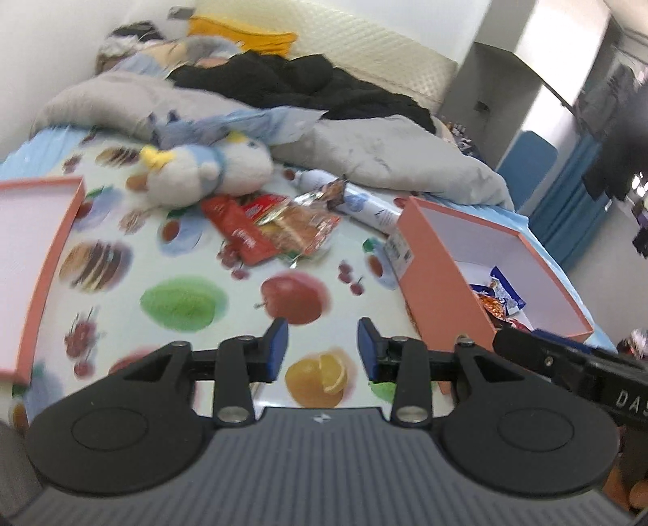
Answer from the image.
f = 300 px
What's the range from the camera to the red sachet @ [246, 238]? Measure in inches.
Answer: 17.0 in
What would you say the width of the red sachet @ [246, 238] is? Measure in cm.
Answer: 4.8 cm
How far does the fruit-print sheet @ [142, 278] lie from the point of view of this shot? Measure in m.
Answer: 0.332 m
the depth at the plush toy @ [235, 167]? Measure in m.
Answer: 0.459 m
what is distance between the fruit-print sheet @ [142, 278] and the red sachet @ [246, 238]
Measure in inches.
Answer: 6.3 in
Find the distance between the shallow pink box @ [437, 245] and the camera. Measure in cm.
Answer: 41.1 cm
